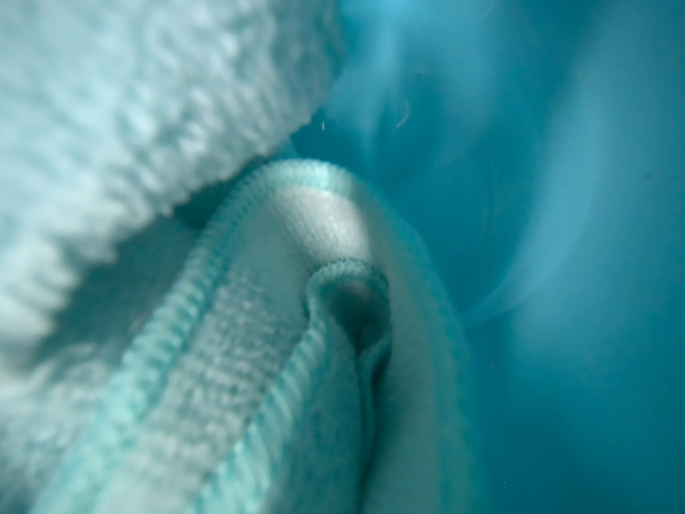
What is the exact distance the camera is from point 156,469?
5.4 centimetres

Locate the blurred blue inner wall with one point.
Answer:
(609, 266)

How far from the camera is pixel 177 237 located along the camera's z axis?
6.0 cm

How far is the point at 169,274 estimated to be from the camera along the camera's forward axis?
0.060 metres

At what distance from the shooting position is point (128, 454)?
0.054 meters

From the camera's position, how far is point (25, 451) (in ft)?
0.174

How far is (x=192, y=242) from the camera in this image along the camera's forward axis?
6.2 centimetres

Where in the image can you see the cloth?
(209, 356)

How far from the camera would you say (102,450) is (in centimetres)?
5.3

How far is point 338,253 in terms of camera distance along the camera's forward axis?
0.076 meters
